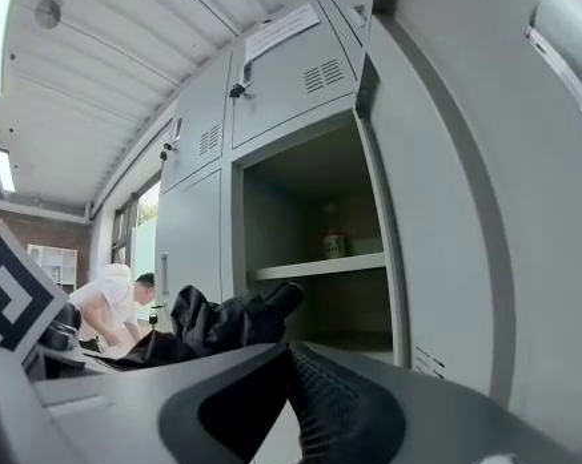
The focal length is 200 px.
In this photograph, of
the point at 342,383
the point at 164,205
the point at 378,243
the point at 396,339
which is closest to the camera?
the point at 342,383

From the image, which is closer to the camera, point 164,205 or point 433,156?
point 433,156

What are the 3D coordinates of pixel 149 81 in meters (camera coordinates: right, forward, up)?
(-1.243, 1.343, 1.364)

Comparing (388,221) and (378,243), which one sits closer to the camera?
(388,221)

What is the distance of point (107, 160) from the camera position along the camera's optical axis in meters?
2.10

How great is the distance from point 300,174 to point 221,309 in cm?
38.3

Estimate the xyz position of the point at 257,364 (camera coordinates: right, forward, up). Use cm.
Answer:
(-1.4, 7.6, -5.8)

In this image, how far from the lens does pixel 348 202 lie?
25.45 inches

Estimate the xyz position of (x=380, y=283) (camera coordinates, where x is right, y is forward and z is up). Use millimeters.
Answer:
(267, 560, -153)

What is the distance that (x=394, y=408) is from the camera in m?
0.04

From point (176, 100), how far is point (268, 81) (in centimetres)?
167.3

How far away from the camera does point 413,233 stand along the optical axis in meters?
0.17

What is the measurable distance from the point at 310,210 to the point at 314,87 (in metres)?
0.43

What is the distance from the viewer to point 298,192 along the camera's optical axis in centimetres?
59.3

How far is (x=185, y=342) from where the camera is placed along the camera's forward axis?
5.84 inches

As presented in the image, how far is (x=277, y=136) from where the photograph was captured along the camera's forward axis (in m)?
0.33

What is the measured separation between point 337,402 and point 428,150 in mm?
159

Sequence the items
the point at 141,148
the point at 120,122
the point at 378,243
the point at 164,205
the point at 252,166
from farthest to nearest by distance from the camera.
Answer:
the point at 141,148
the point at 120,122
the point at 378,243
the point at 164,205
the point at 252,166

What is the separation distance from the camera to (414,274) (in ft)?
0.58

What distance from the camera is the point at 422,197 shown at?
0.484 feet

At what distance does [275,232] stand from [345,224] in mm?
250

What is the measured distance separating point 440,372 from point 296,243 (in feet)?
1.65

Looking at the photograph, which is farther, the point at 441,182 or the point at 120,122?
the point at 120,122
